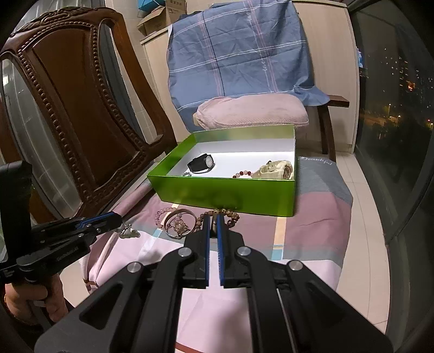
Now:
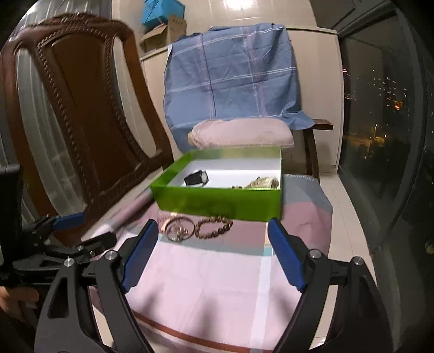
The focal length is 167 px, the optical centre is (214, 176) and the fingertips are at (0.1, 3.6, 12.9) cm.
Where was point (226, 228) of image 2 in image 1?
[231, 223]
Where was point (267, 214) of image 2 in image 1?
[278, 207]
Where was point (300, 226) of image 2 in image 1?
[316, 223]
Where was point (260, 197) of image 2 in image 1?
[271, 187]
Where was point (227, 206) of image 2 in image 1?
[233, 198]
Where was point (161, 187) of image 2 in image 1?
[161, 177]
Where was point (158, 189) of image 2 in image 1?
[158, 180]
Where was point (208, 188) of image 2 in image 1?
[211, 177]
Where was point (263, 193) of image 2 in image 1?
[274, 183]
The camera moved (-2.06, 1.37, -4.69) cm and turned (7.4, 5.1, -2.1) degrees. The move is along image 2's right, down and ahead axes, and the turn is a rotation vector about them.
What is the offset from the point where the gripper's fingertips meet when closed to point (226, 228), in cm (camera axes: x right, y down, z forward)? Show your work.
In image 1: (231, 223)
Lens distortion: small
Corrected for the turn = (231, 223) rotated by (-7.4, -5.1, 2.1) degrees = (214, 247)
Shift in y = 247 - 228 = 19 px
Pixels from centre = 247 - 176 = 71 px
Depth = (focal length * move down - pixels from centre * move ahead) / shift = (167 * 1.37 - 71 * (-4.69)) / 19 = (228.79 - (-332.99)) / 19 = 561.78 / 19 = 29.6 cm
Right of the camera: about 2.2 cm
Down from the camera: about 9.5 cm
Offset = (right, down, depth) - fingertips = (2.2, 9.5, 29.6) - (0.1, 3.6, 12.9) = (2.1, 5.9, 16.7) cm
If I closed now, would that point be between the fingertips? no
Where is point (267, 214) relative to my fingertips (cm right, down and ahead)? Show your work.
In image 1: (278, 207)
Lens distortion: small
Corrected for the turn = (278, 207) rotated by (-7.4, -5.1, 2.1) degrees = (262, 231)
Shift in y = 231 - 214 = 17 px
Pixels from centre = 231 - 176 = 55 px
Depth = (focal length * move down - pixels from centre * move ahead) / shift = (167 * 1.37 - 55 * (-4.69)) / 17 = (228.79 - (-257.95)) / 17 = 486.74 / 17 = 28.6 cm
Right of the camera: about 9.5 cm
Down from the camera: about 6.8 cm
Offset = (right, down, depth) - fingertips = (9.5, 6.8, 28.6) - (0.1, 3.6, 12.9) = (9.4, 3.2, 15.7) cm
If I closed now, would that point be between the fingertips? no
